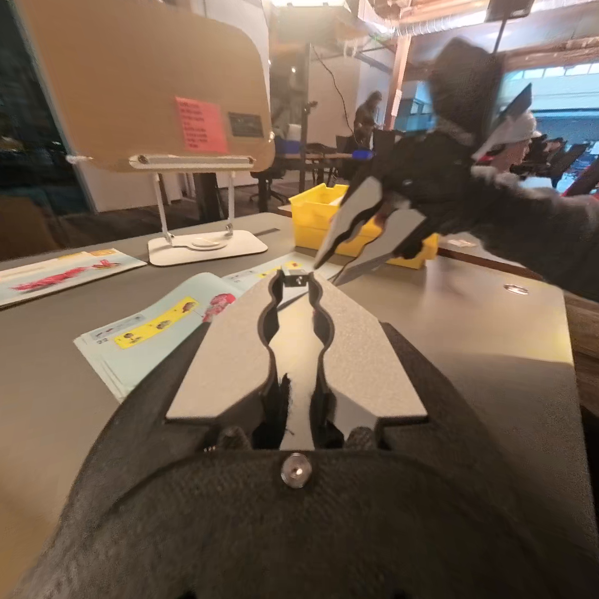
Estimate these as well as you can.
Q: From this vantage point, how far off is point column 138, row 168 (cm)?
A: 39.3
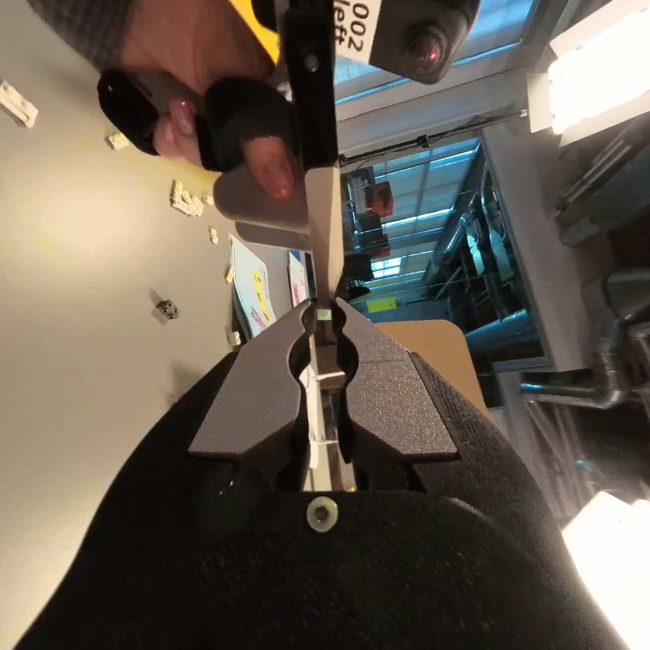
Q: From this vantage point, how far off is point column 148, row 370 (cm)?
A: 21.3
